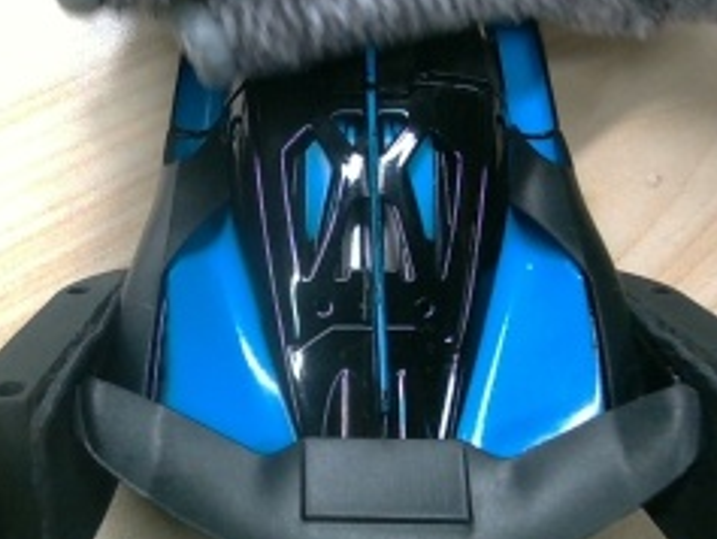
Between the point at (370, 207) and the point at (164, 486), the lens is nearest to the point at (164, 486).
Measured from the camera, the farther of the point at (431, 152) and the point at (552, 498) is the point at (431, 152).
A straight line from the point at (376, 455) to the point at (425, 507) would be 6mm long.
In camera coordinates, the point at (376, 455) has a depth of 64mm.
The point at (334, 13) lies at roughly 83mm from the camera.
